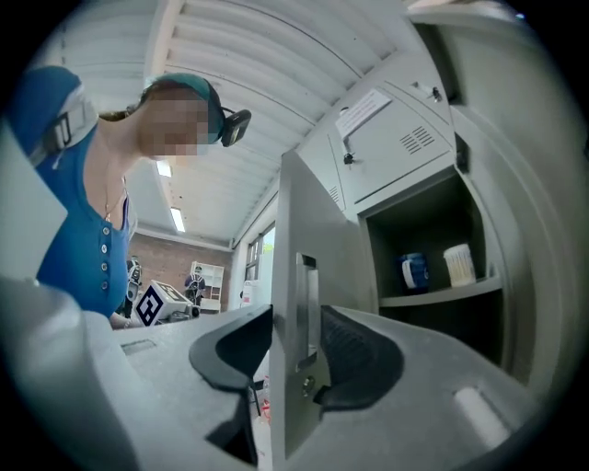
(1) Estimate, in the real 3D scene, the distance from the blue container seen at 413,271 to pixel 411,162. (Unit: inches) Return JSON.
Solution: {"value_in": 9}
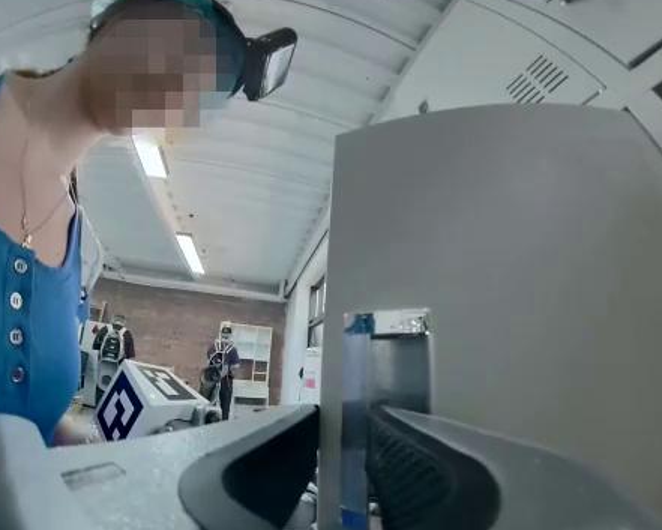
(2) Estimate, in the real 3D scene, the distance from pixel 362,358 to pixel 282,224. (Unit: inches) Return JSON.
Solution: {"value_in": 116}
